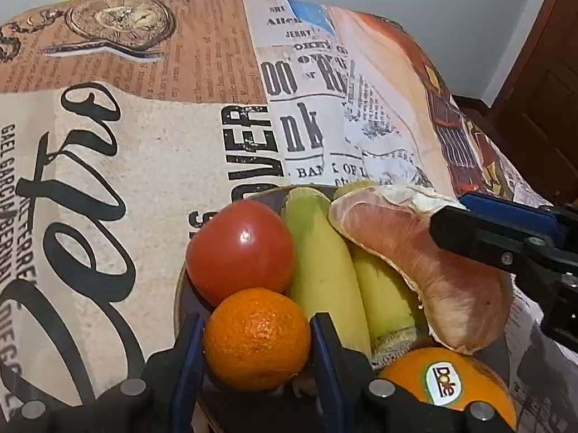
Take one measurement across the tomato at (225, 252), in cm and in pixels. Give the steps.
Actual span: about 4.6 cm
Endpoints: (185, 261), (292, 240)
Span in pixels = sqrt((292 - 185)^2 + (261 - 240)^2) = 109 px
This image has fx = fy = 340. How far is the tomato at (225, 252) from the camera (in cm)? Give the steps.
Depth = focal length * actual span / span in pixels = 340 * 4.6 / 109 = 14.3 cm
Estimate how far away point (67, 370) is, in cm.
13.1
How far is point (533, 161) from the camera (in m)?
1.459
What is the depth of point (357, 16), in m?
0.393
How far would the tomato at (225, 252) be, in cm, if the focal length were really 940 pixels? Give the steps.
Depth = focal length * actual span / span in pixels = 940 * 4.6 / 109 = 39.7 cm
